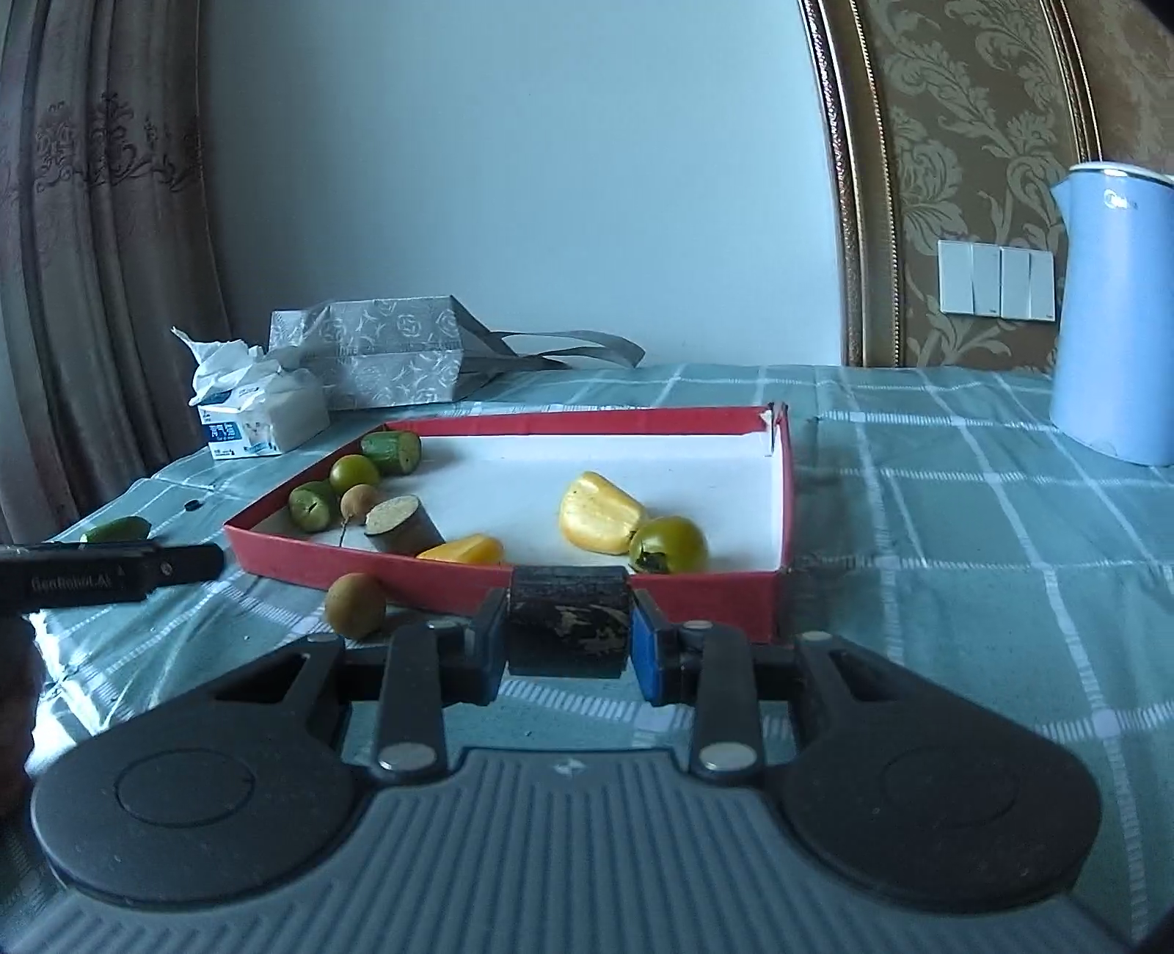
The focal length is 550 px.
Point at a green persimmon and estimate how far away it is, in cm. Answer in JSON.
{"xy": [669, 543], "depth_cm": 22.6}
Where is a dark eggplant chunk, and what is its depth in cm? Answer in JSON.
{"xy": [570, 616], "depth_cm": 12.2}
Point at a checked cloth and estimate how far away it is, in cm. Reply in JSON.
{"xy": [954, 528], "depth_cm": 24.1}
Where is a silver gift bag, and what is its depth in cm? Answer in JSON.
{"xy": [381, 359], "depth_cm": 59.4}
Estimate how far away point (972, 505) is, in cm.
25.7
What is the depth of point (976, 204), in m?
0.465
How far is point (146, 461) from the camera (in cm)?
86.8
